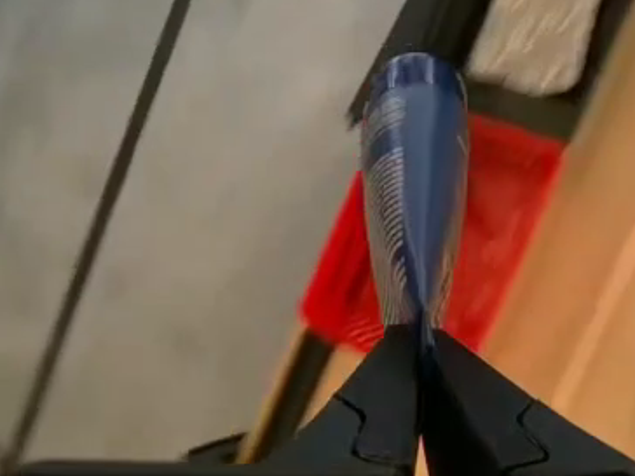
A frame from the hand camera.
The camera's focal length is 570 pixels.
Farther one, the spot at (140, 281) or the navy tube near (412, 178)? The spot at (140, 281)
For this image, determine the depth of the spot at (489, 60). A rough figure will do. Roughly 37 cm
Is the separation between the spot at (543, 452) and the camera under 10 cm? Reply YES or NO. YES
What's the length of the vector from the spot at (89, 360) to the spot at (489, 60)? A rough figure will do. Roughly 161 cm
